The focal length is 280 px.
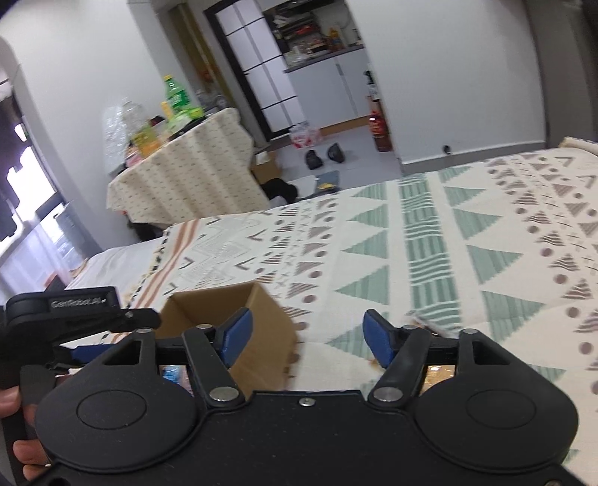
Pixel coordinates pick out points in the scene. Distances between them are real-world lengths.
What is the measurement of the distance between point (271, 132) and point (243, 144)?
2497 mm

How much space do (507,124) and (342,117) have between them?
1638 mm

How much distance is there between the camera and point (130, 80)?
4.220 feet

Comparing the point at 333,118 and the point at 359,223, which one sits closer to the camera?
the point at 359,223

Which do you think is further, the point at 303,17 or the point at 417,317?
the point at 303,17

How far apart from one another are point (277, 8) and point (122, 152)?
6.378ft

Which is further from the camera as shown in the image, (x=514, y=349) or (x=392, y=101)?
(x=392, y=101)

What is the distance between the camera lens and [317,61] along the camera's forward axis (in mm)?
2106

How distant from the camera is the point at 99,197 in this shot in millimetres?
1326

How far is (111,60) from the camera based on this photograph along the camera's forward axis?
1.142 metres

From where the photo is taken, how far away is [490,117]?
1114 millimetres

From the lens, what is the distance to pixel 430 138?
4.319 ft

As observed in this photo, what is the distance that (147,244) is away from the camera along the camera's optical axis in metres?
0.825

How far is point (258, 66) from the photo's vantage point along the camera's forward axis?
104.64 inches

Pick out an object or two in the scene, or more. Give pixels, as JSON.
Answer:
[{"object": "orange packet", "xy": [439, 372]}]

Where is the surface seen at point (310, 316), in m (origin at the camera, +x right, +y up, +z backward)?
(0.005, -0.089, -0.343)

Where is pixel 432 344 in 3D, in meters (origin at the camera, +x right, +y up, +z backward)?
(0.042, -0.033, -0.082)

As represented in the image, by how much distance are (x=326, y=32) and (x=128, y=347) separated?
3.130m
